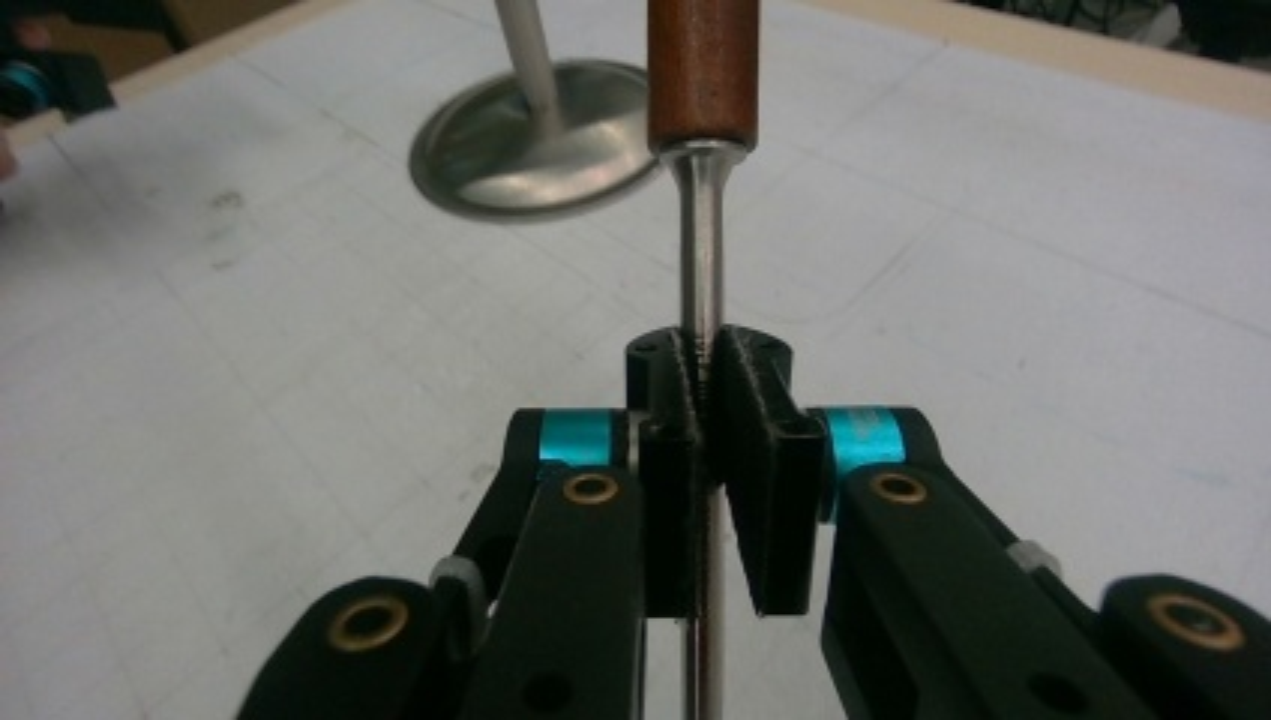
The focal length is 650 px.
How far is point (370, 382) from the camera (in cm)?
25.0
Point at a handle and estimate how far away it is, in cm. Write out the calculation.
Position in the image: (702, 31)
Edges: (651, 76), (756, 76)
Span in pixels = 756 − 651 = 105 px
Actual span ≈ 1.7 cm
Distance from the camera = focal length × actual span / span in pixels = 650 × 1.7 / 105 = 10.5 cm
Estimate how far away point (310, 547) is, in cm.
20.8
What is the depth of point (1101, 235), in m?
0.26
